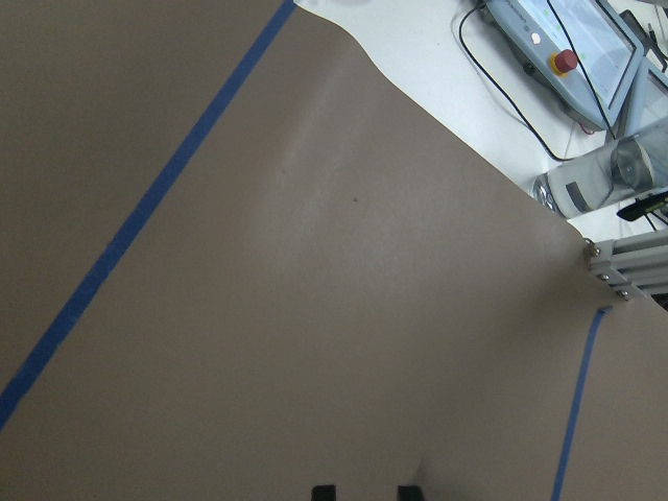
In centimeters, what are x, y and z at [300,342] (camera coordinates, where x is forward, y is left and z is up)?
(32.8, 2.3, -6.1)

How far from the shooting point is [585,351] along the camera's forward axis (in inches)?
18.12

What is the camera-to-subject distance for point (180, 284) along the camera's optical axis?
0.980 feet

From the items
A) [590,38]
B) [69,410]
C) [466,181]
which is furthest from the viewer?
[590,38]

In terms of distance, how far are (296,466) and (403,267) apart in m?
0.16

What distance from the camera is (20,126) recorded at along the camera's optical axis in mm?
275

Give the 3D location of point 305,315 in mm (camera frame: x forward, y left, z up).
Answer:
(333, 20, -43)

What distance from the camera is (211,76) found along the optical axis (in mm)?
336

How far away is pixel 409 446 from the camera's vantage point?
0.35m

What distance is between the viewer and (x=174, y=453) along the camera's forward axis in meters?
0.28

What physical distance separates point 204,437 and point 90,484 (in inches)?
2.46

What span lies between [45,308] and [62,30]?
0.17 m

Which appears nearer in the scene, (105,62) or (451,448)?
(105,62)

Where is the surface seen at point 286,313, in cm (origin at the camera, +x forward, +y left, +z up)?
(32.7, 3.2, -4.1)

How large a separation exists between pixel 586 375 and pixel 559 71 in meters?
0.41

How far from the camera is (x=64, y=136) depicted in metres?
0.28

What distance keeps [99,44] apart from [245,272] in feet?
0.56

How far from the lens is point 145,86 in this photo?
1.027 ft

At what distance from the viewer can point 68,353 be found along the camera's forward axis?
0.26 m

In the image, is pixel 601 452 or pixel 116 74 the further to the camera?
pixel 601 452

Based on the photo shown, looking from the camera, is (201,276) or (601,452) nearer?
(201,276)

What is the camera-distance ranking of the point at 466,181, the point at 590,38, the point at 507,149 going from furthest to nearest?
the point at 590,38 > the point at 507,149 > the point at 466,181

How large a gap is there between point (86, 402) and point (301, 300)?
0.464 ft
